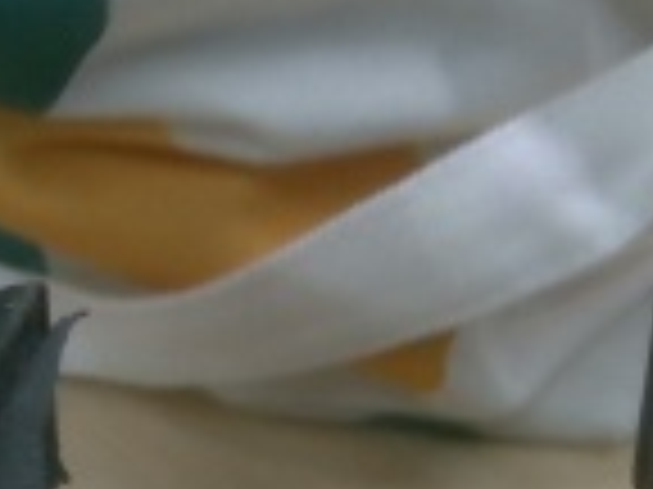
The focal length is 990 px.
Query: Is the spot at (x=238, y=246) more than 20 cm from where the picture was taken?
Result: nope
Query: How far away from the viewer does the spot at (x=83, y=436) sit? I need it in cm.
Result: 20.1 cm
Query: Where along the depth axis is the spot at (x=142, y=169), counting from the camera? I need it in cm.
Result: 17.3 cm
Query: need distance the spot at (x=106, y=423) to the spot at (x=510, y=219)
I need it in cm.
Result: 10.0 cm
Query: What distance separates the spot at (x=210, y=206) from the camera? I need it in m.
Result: 0.172 m
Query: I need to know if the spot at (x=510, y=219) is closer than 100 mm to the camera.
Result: nope
